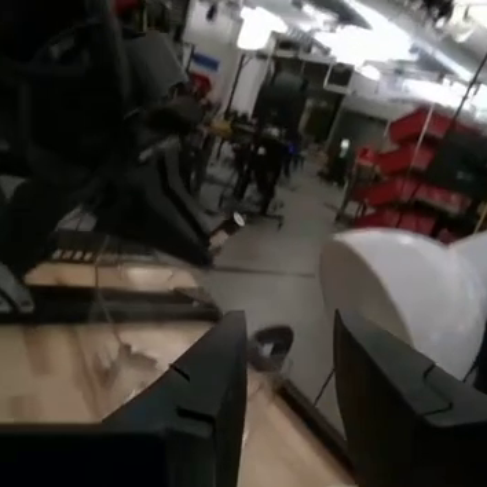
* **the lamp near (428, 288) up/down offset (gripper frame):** 59 millimeters down
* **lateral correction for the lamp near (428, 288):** Right
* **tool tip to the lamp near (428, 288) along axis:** 144 millimeters
